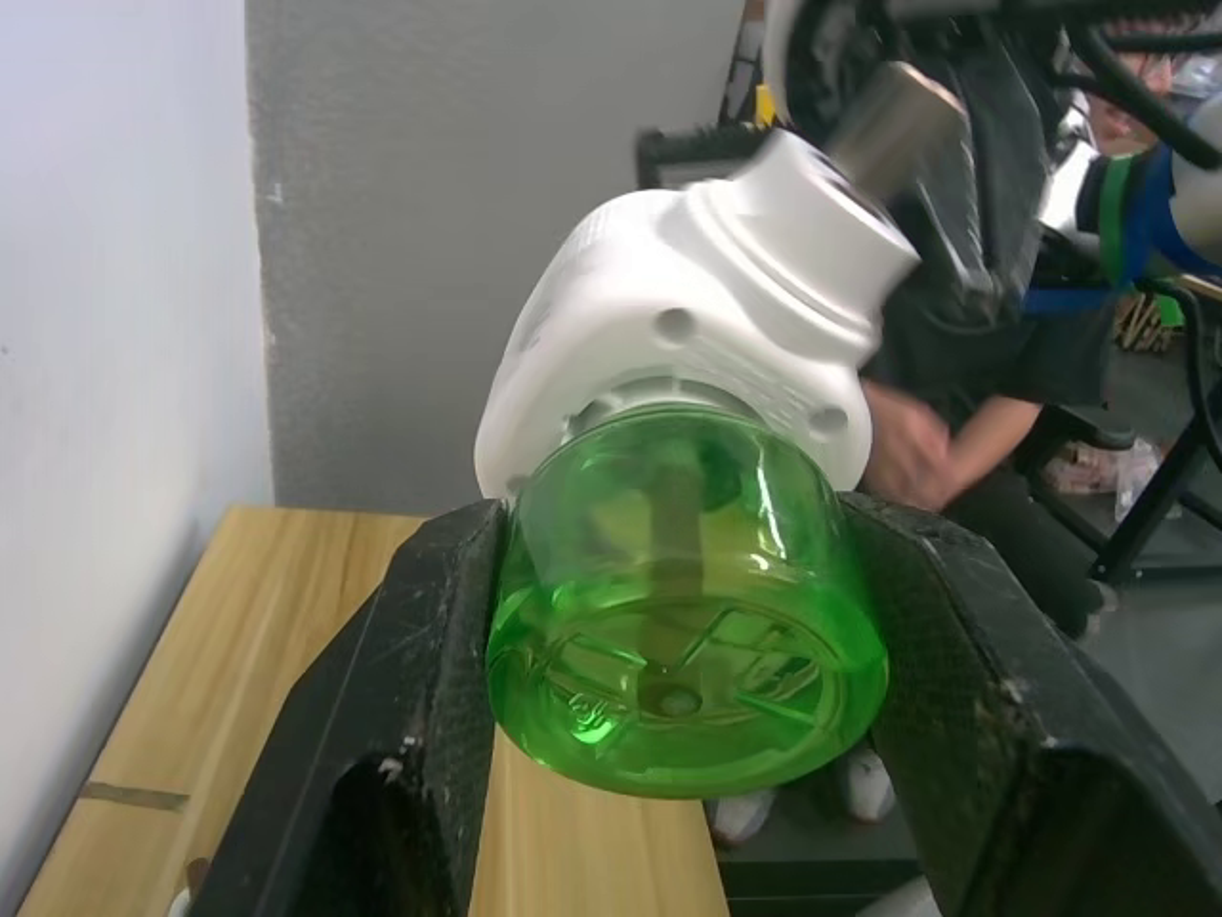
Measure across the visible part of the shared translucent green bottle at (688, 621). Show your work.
Real size ≈ 4.8 cm
Opposite edges: (688, 404), (688, 797)
Size in the image = 797 - 404 = 393 px
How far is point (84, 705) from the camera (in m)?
0.363
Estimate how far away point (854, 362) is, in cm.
10.2
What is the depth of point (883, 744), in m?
0.085
